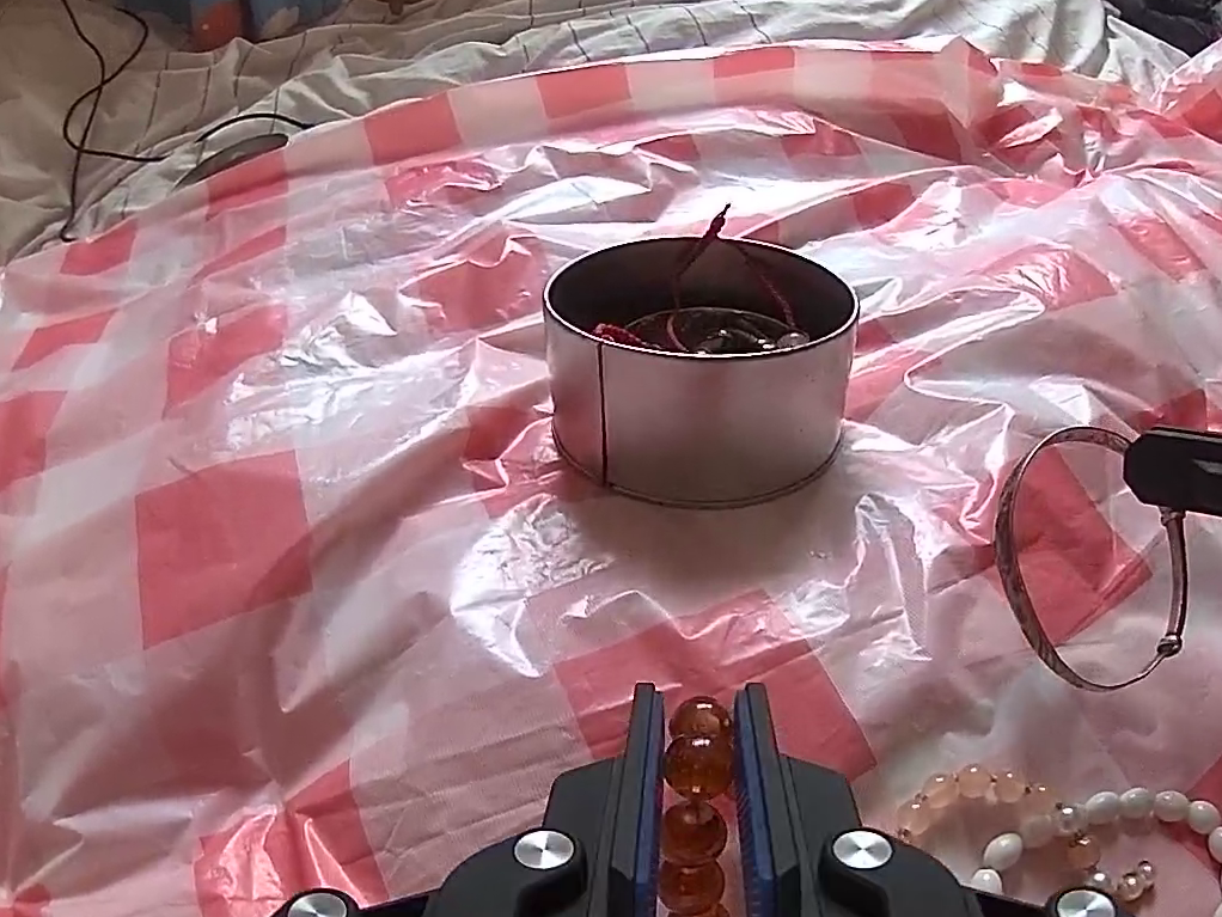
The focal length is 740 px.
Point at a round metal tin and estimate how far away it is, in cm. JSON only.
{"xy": [701, 389], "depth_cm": 19.3}
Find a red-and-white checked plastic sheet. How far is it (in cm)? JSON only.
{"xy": [157, 519], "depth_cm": 18.0}
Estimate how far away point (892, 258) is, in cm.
32.4
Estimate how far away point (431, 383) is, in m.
0.24
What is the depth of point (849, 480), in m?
0.22
